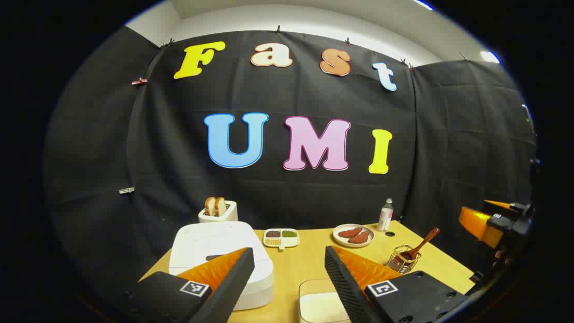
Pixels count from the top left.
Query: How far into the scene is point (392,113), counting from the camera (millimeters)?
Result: 829
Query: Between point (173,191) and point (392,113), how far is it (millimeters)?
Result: 1380
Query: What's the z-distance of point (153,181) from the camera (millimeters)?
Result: 713
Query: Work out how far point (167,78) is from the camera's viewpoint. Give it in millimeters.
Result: 698
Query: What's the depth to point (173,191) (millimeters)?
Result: 756
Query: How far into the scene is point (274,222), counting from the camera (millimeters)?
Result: 836
